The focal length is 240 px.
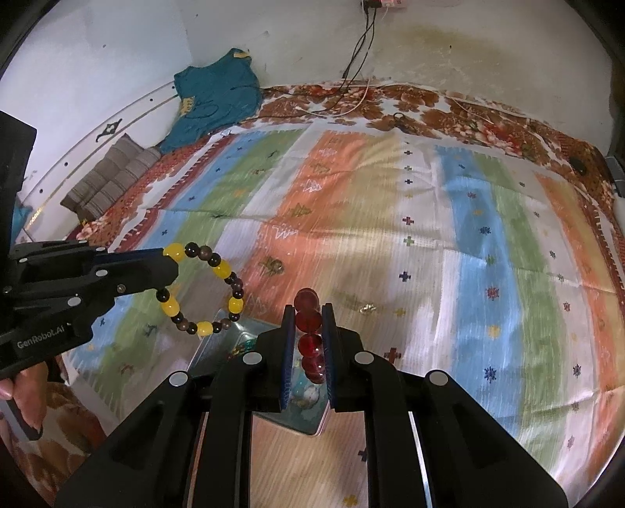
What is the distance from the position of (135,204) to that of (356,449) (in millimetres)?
736

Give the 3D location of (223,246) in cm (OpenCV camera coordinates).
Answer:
(-14.6, -1.5, 37.7)

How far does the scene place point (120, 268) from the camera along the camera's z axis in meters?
0.093

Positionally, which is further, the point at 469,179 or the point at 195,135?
the point at 195,135

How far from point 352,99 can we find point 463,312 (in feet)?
2.617

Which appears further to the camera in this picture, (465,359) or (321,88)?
(321,88)

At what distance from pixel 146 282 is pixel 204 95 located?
1.040 m

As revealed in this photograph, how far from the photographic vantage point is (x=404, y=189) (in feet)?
1.379

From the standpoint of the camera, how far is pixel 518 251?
30.3 cm

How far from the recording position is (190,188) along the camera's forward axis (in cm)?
52.8

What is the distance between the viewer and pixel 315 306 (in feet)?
0.416

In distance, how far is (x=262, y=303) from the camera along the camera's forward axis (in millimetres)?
316

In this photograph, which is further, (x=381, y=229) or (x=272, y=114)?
(x=272, y=114)

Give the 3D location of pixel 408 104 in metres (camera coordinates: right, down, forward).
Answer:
(0.337, -0.525, 0.667)

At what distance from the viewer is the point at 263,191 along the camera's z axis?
0.467 metres

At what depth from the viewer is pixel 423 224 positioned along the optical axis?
364mm

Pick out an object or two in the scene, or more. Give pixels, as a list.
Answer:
- red bead bracelet [308, 321]

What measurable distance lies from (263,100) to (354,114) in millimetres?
417
